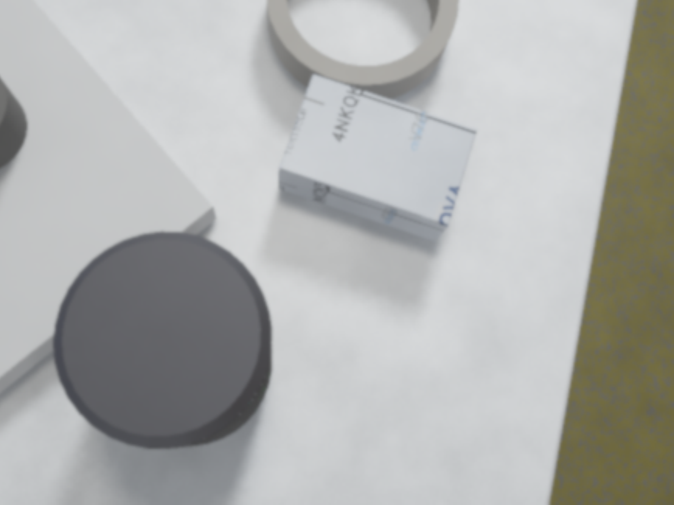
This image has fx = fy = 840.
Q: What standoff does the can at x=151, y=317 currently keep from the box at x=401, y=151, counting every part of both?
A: 6 centimeters
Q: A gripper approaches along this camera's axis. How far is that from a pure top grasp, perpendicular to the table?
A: 13°
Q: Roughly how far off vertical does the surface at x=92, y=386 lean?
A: 90°
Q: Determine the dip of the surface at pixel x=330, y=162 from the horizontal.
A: 0°
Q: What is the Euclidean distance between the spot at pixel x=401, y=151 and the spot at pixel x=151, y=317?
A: 15 centimeters
